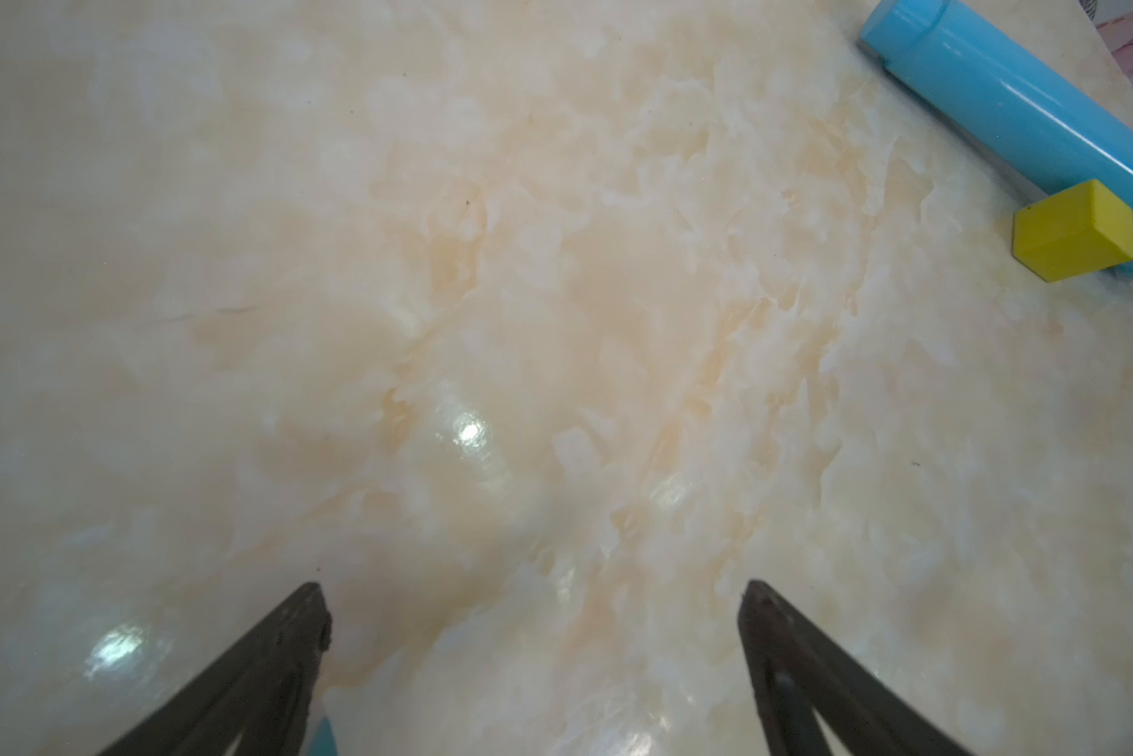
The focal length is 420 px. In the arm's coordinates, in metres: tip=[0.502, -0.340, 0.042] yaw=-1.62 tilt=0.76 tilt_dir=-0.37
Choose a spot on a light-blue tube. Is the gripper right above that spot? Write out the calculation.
Light-blue tube: at (943, 51)
Spot straight below the gripper: (509, 580)
Gap right in the image: about 0.203 m
Gap up in the image: about 0.210 m
Image right, in the arm's axes = (cos(yaw), sin(yaw)) = (cos(-1.62), sin(-1.62)) = (-0.049, -0.999)
Image up, in the arm's axes = (-sin(yaw), cos(yaw)) = (0.999, -0.049)
Move = gap right * image right + gap up * image up = 0.203 * (-0.049, -0.999) + 0.210 * (0.999, -0.049) = (0.200, -0.213) m
New position = tip + move = (0.502, -0.340) + (0.200, -0.213) = (0.702, -0.553) m
Length of the move = sqrt(0.200^2 + (-0.213)^2) = 0.292 m
Lined up (within 0.02 m)? 0.292 >= 0.02, so no
